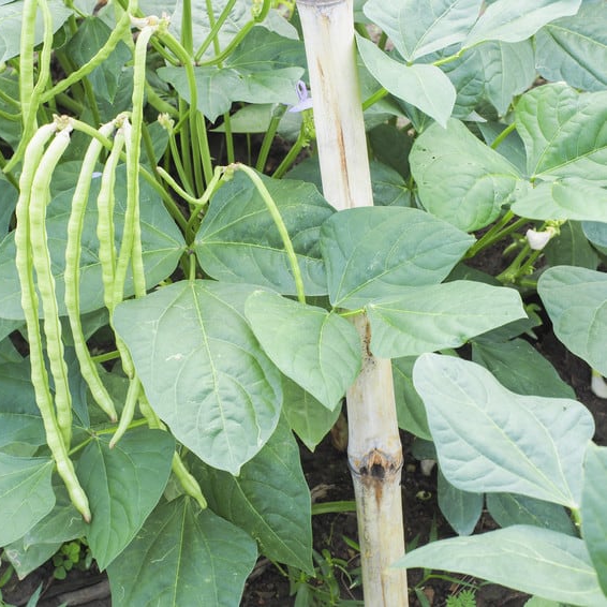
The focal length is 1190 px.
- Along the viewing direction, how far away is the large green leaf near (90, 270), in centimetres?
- 93.4 cm.
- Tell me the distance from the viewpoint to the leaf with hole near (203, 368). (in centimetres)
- 85.6 cm.
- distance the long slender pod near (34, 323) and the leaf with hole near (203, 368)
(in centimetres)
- 12.5 cm.
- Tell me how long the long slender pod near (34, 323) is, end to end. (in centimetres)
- 28.1 cm.
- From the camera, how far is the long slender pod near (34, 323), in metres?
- 0.855 m.
